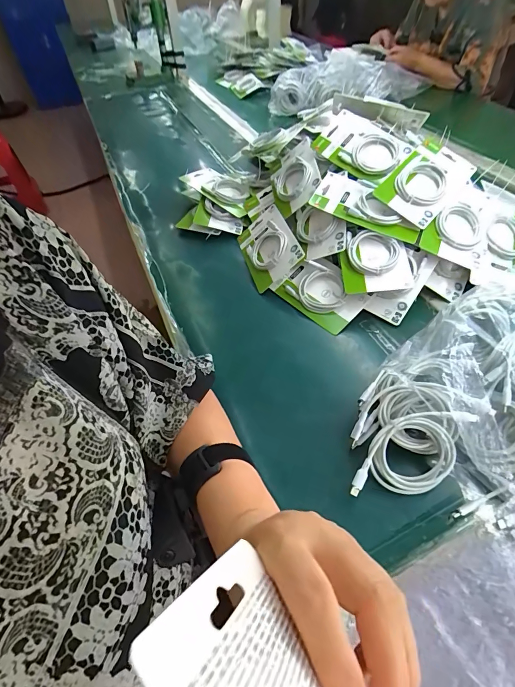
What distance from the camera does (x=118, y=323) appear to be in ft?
0.90

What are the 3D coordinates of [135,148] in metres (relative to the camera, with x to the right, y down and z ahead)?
(-0.476, -0.762, 1.370)

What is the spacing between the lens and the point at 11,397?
186mm

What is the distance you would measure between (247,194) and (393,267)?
14.55 inches

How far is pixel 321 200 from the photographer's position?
612 millimetres

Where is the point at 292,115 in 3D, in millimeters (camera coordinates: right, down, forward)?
(111, -731, 1127)

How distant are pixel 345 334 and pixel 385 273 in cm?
11.2

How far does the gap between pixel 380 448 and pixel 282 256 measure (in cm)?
34.8

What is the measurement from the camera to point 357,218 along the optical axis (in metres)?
0.57

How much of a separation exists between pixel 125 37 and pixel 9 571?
8.235 feet

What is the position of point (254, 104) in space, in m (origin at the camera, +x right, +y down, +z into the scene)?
(-0.010, -0.975, 1.435)

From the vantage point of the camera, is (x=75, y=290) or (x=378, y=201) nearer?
(x=75, y=290)

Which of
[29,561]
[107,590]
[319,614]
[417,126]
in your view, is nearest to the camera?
[319,614]

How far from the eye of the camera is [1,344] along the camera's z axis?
0.18m

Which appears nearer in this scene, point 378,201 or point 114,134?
point 378,201

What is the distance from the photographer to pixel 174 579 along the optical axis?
31.5cm

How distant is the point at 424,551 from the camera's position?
34.8cm

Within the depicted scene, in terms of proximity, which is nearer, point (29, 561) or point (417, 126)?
point (29, 561)

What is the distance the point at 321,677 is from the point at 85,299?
9.61 inches

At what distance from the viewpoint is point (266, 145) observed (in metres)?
0.72

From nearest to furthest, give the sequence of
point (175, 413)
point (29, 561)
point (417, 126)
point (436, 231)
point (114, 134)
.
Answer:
point (29, 561) < point (175, 413) < point (436, 231) < point (417, 126) < point (114, 134)

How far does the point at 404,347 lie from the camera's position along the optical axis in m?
0.48

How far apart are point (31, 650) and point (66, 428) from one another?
0.364 ft
